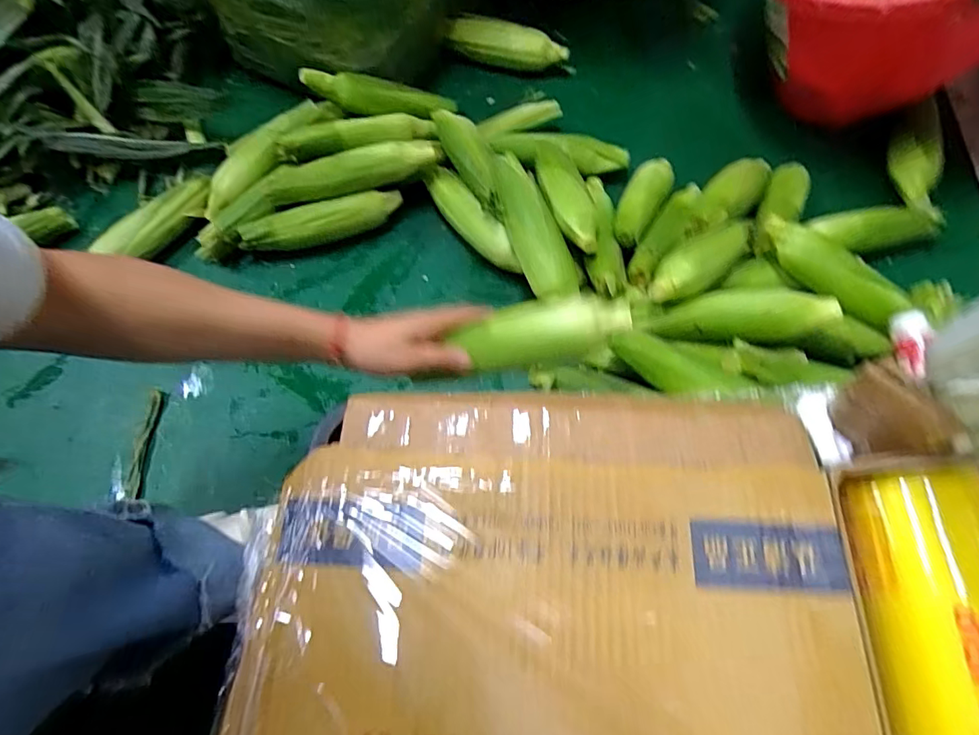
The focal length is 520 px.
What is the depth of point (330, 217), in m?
0.695
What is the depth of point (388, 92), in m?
0.748
